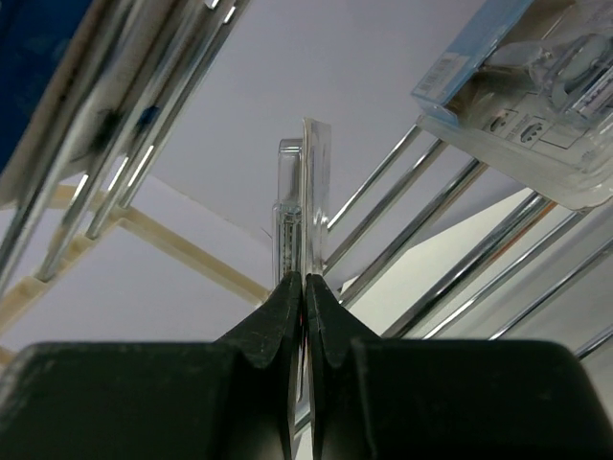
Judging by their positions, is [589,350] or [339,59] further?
[339,59]

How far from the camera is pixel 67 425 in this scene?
2.9 cm

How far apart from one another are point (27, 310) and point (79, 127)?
145 mm

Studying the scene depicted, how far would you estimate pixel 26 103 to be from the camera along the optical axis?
12.4 centimetres

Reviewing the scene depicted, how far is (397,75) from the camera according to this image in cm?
40.1

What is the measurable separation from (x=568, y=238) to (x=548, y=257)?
25mm

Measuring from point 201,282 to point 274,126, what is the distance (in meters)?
0.273

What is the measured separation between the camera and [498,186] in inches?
18.38

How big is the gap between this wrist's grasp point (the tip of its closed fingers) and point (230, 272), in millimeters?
223

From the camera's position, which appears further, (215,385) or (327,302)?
(327,302)

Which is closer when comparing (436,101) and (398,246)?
(398,246)

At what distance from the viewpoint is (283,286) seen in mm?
124

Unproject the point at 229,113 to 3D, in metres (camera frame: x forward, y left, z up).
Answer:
(0.493, 0.098, 0.151)

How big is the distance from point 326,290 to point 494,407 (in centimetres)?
9.0

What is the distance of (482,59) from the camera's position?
20.8cm

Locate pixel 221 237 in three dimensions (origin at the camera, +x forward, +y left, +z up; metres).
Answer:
(0.652, 0.143, -0.015)

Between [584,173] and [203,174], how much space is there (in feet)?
1.761

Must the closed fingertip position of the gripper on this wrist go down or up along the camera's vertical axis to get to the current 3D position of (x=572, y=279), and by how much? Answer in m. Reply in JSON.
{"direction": "down", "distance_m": 0.024}

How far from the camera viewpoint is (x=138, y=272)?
1.805ft

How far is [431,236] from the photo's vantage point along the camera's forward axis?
0.549 metres

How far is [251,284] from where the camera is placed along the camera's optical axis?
1.212 ft

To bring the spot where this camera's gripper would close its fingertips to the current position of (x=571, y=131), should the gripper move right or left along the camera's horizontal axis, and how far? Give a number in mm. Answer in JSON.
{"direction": "right", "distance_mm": 104}

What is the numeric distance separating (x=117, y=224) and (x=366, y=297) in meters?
0.392

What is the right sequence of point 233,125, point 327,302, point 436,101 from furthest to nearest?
point 233,125 > point 436,101 > point 327,302

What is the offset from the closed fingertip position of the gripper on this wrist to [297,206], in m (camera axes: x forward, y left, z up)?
(0.008, 0.000, 0.028)

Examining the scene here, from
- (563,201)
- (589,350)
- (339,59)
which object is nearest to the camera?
(563,201)

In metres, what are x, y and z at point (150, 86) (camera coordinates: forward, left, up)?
(0.191, 0.078, 0.072)
